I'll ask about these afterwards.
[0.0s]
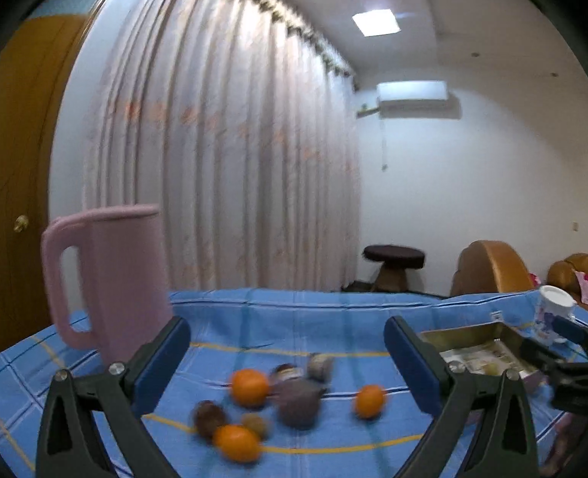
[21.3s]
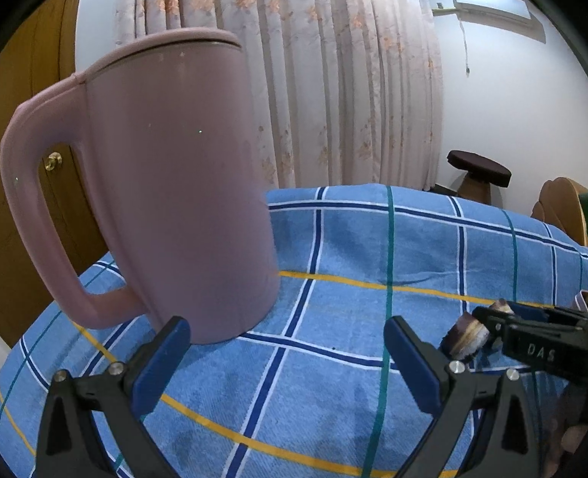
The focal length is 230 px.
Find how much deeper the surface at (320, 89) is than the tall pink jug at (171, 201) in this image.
75.7 cm farther.
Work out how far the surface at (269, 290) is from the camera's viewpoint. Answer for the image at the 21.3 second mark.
About 19.0 cm from the camera.
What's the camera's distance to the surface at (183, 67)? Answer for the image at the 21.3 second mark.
That's 8.2 cm.
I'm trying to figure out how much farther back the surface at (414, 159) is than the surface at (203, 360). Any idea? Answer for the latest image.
Roughly 152.0 cm.
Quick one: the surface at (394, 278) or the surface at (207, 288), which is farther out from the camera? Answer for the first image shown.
The surface at (394, 278), it's more distant.
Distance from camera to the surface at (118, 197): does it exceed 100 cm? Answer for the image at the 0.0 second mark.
no
